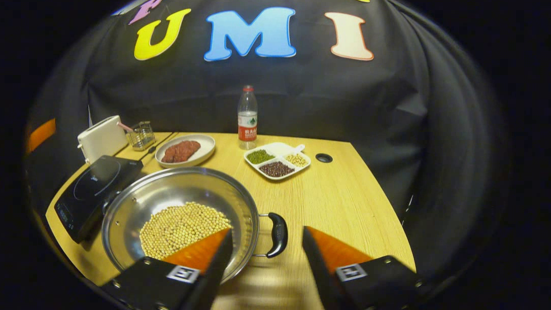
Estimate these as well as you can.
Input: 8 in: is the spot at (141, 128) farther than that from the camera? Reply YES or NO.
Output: YES
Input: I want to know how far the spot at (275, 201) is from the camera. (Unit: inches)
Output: ~12.9 in
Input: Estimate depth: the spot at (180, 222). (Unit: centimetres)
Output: ~23.4 cm
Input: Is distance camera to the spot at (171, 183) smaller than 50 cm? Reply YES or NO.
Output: YES
